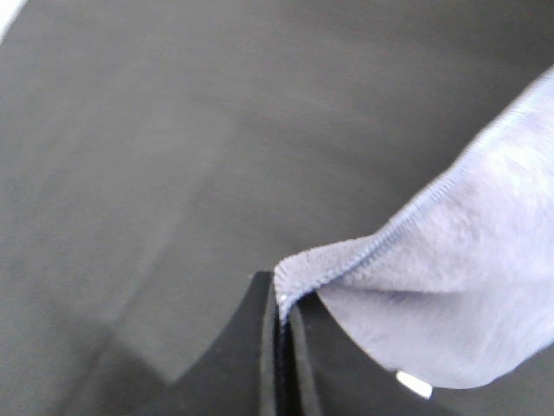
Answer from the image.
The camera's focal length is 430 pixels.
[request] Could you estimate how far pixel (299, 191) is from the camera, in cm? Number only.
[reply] 49.1
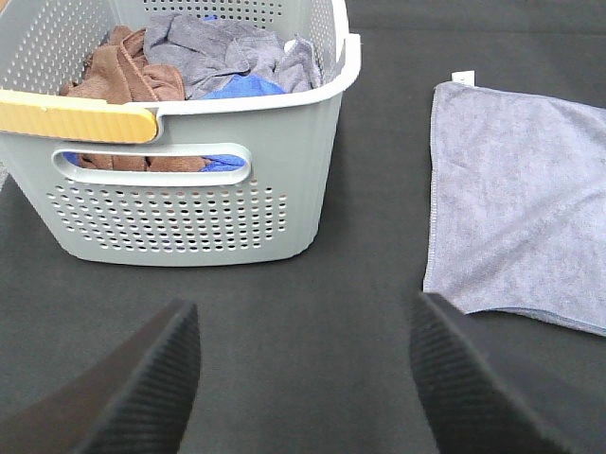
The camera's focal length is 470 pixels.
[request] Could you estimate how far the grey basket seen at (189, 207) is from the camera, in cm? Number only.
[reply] 33.2
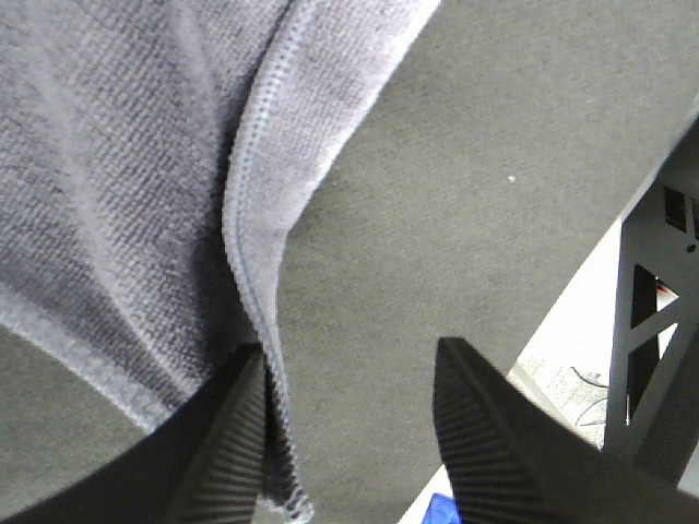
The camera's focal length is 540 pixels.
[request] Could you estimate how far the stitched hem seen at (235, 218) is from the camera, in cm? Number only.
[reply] 12.9
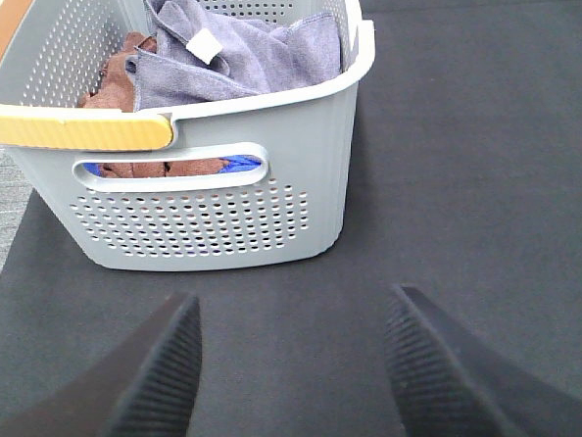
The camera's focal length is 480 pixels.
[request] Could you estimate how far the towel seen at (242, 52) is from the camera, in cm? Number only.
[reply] 46.2
